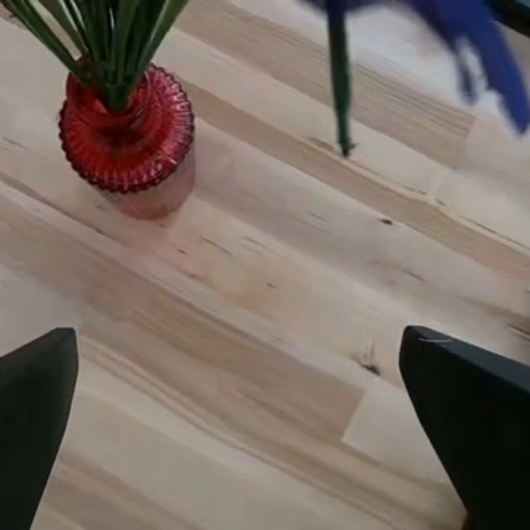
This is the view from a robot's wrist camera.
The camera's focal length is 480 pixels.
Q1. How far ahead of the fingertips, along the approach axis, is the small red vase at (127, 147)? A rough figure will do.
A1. approx. 4 inches

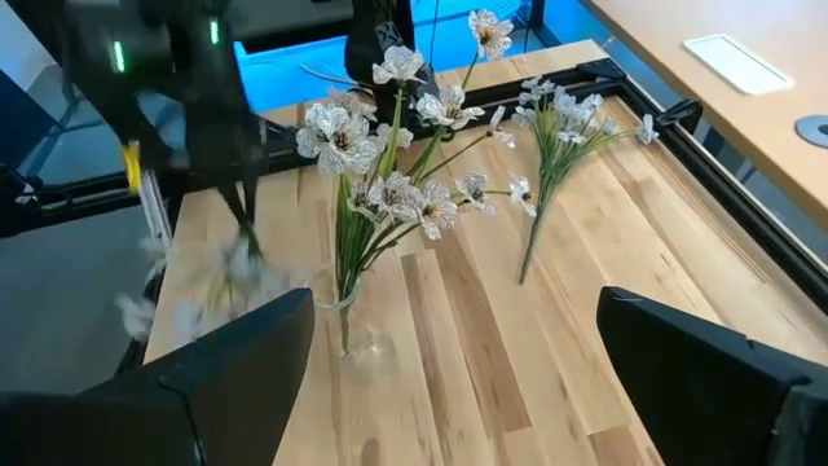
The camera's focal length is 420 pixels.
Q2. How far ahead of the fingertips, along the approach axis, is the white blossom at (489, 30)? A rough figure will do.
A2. approx. 6 inches

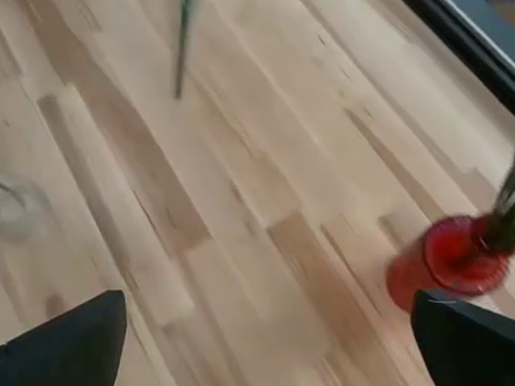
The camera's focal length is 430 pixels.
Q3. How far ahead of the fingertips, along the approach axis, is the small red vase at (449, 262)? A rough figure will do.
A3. approx. 6 inches

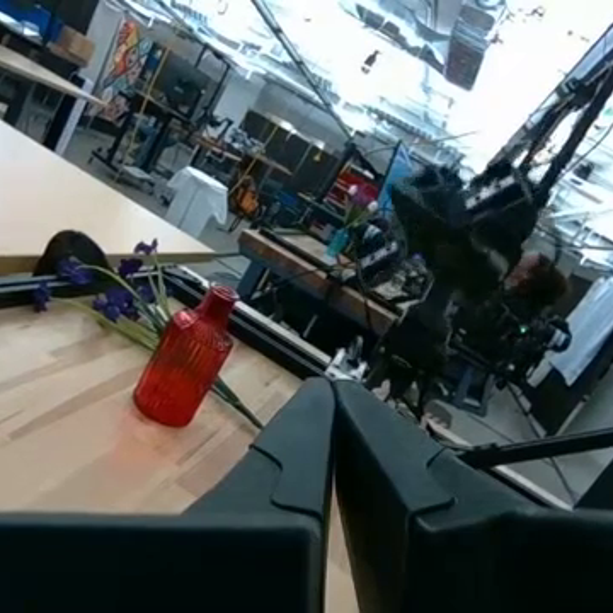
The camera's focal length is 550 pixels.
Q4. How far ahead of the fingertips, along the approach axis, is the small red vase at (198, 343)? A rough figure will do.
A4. approx. 14 inches

